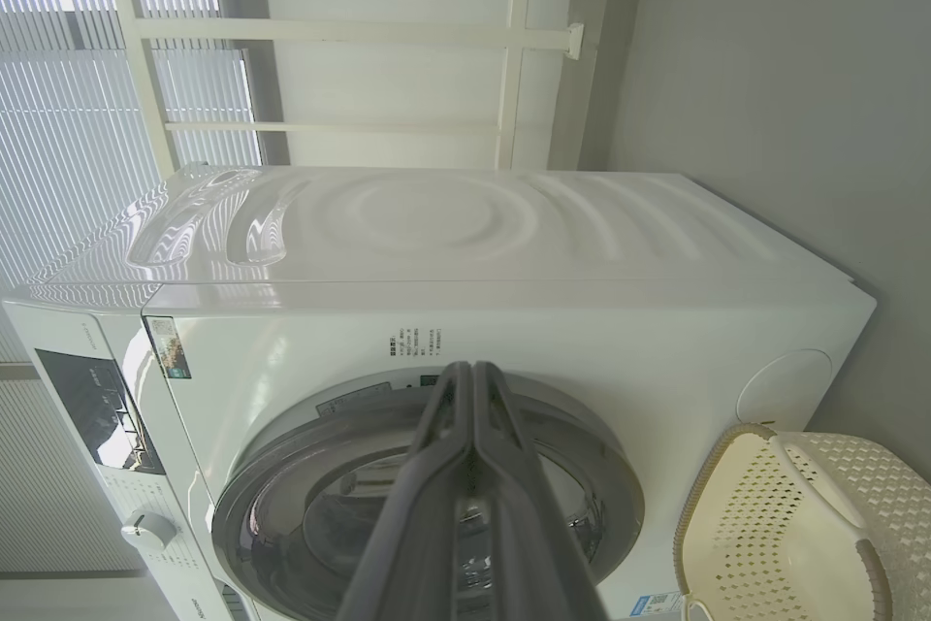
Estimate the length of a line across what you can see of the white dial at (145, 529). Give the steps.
Physical size ≈ 5.8 cm
Edge pixels: (127, 519), (168, 543)
Apparent size = √((168 - 127)² + (543 - 519)²) = 48 px
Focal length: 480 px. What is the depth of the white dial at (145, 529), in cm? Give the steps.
Distance from the camera = focal length × physical size / apparent size = 480 × 5.8 / 48 = 58.0 cm
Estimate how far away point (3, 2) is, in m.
1.243
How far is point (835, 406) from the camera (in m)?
0.562
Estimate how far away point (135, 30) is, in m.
1.127
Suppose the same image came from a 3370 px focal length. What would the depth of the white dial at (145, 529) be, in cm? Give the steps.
Distance from the camera = focal length × physical size / apparent size = 3370 × 5.8 / 48 = 407.2 cm
